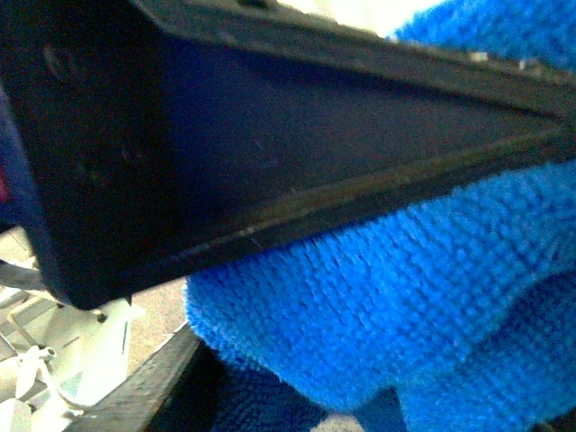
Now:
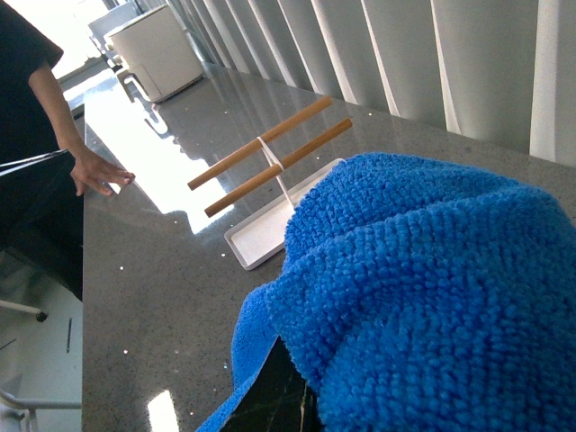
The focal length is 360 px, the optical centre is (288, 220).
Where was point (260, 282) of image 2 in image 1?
hidden
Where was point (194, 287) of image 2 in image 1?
hidden
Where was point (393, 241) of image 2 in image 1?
moved
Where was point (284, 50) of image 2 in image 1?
hidden
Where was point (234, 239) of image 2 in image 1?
hidden
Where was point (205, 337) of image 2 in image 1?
hidden
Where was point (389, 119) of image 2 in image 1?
hidden
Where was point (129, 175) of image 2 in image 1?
hidden
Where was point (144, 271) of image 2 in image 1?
hidden
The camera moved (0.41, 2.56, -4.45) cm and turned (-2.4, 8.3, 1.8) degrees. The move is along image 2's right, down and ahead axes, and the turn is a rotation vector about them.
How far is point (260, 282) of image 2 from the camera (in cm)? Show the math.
Same point in image 1: hidden, so can't triangulate
Depth ~ 50.8 cm
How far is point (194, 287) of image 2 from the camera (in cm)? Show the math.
Same point in image 1: hidden, so can't triangulate
Depth ~ 55.4 cm
